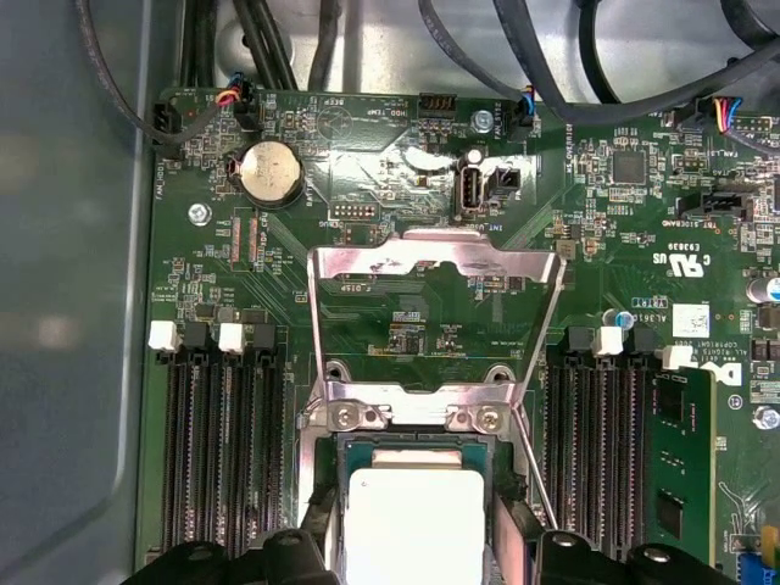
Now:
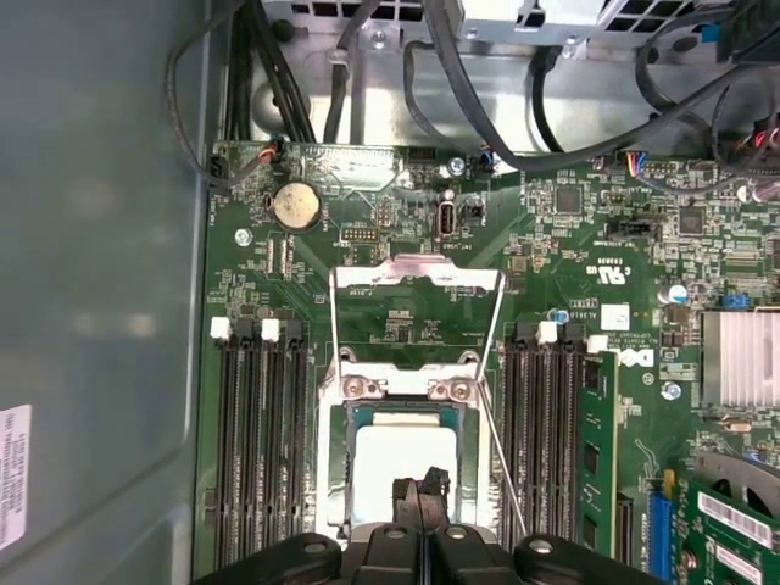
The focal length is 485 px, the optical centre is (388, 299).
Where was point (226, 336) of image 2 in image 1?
[170, 347]
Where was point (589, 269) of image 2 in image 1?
[656, 258]
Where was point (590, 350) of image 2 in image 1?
[667, 365]
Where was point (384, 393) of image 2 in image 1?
[387, 422]
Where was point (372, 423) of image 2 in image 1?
[371, 463]
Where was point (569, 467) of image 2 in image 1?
[632, 519]
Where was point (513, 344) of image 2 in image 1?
[563, 356]
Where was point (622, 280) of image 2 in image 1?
[699, 272]
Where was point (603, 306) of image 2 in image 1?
[676, 306]
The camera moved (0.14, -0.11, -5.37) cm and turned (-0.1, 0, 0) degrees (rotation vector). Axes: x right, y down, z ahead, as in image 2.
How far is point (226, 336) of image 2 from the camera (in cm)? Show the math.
In image 1: (170, 347)
Lens distortion: small
Without the rotation = (170, 347) rotated by (0.1, 0, 0) degrees = (170, 346)
Parallax in x = 170 − 226 = -56 px
Pixels from centre = 170 − 388 = -218 px
Depth = (focal length × move right − pixels from centre × move ahead) ÷ parallax = (485 × 0.14 − (-218) × (-5.37)) ÷ (-56) = (67.9 − 1170.66) ÷ (-56) = -1102.76 ÷ (-56) = 19.7 cm
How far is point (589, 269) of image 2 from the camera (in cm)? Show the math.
In image 1: (656, 258)
Lens distortion: small
Without the rotation = (656, 258) rotated by (0.1, 0, 0) degrees = (656, 257)
Parallax in x = 656 − 589 = 67 px
Pixels from centre = 656 − 388 = 268 px
Depth = (focal length × move right − pixels from centre × move ahead) ÷ parallax = (485 × 0.14 − 268 × (-5.37)) ÷ 67 = (67.9 − (-1439.16)) ÷ 67 = 1507.06 ÷ 67 = 22.5 cm
